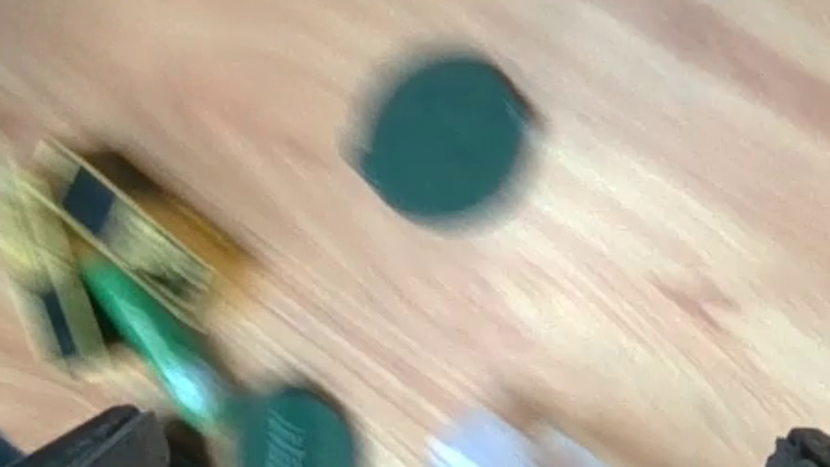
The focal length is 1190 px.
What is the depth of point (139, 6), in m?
0.41
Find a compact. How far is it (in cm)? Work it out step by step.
Position in the image: (443, 137)
Edge pixels: (408, 216), (486, 61)
Apparent size = √((486 - 408)² + (216 - 61)²) = 174 px
Physical size ≈ 5.4 cm
Distance from the camera = focal length × physical size / apparent size = 1190 × 5.4 / 174 = 36.9 cm
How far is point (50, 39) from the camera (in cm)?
42.3
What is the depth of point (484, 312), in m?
0.37
